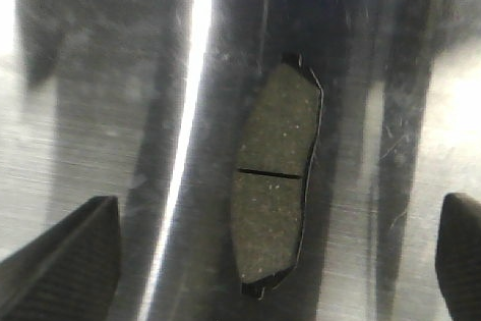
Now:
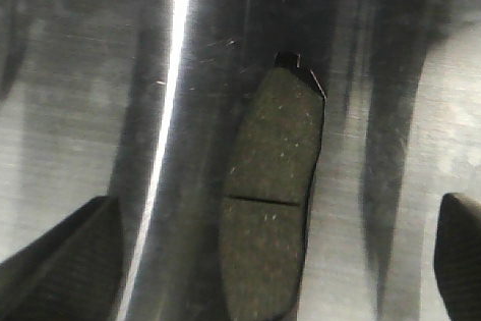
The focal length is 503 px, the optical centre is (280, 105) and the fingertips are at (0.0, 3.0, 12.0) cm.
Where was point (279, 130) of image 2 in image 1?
[282, 115]
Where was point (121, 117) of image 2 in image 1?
[149, 108]
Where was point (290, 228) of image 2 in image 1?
[291, 197]
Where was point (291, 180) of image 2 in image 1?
[292, 155]
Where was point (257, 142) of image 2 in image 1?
[264, 124]
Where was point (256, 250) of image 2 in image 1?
[262, 214]
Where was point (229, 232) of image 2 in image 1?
[239, 200]
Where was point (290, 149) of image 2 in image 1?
[291, 130]
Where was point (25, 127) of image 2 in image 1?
[68, 117]
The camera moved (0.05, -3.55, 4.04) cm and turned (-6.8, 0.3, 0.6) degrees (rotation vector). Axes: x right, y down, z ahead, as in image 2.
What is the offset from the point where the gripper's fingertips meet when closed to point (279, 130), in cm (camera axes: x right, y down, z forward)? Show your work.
Same point in image 1: (282, 115)
Lens distortion: small
Corrected for the turn = (282, 115) rotated by (6.8, -0.3, -0.6) degrees = (279, 55)
Parallax in y = 55 − 130 = -75 px
Pixels from centre = 55 − 105 = -50 px
Depth = (focal length × move down − pixels from centre × move ahead) ÷ parallax = (503 × (-3.55) − (-50) × 4.04) ÷ (-75) = (-1785.65 − (-202)) ÷ (-75) = -1583.65 ÷ (-75) = 21.1 cm
Right of the camera = (x − centre x) × depth ÷ focal length = (279 − 280) × 21.1 ÷ 503 = 0.0 cm
Down from the camera = (y − centre y) × depth ÷ focal length = (130 − 105) × 21.1 ÷ 503 = 1.0 cm
Offset = (right, down, depth) − fingertips = (0.0, 1.0, 21.1) − (0.0, 3.0, 12.0) = (0.0, -2.0, 9.1) cm
Between the fingers? no
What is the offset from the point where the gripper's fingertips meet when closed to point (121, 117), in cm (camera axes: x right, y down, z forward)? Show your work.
Same point in image 1: (149, 108)
Lens distortion: small
Corrected for the turn = (149, 108) rotated by (6.8, -0.3, -0.6) degrees = (145, 49)
Parallax in y = 49 − 117 = -68 px
Pixels from centre = 49 − 105 = -56 px
Depth = (focal length × move down − pixels from centre × move ahead) ÷ parallax = (503 × (-3.55) − (-56) × 4.04) ÷ (-68) = (-1785.65 − (-226.24)) ÷ (-68) = -1559.41 ÷ (-68) = 22.9 cm
Right of the camera = (x − centre x) × depth ÷ focal length = (121 − 280) × 22.9 ÷ 503 = -7.2 cm
Down from the camera = (y − centre y) × depth ÷ focal length = (117 − 105) × 22.9 ÷ 503 = 0.5 cm
Offset = (right, down, depth) − fingertips = (-7.2, 0.5, 22.9) − (0.0, 3.0, 12.0) = (-7.2, -2.5, 10.9) cm
Between the fingers? no
